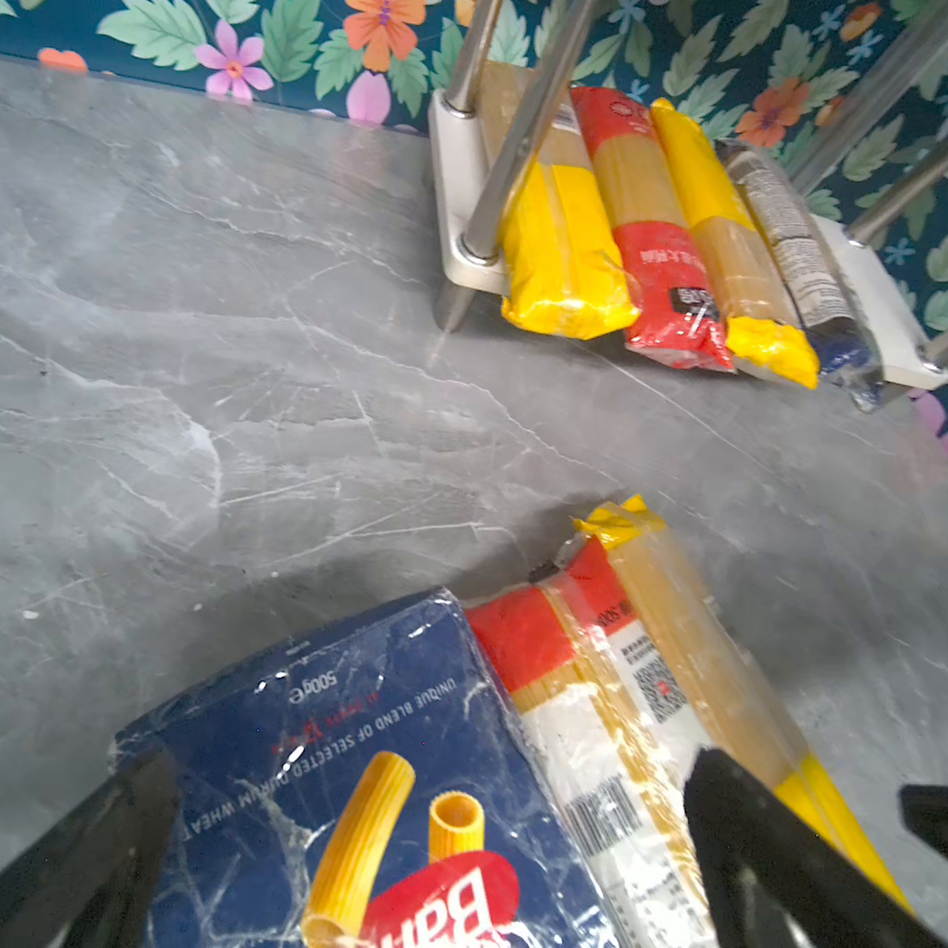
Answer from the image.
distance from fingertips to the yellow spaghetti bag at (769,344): 38.2cm
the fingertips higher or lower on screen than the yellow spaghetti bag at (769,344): lower
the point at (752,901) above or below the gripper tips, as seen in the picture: below
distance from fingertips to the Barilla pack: 11.8cm
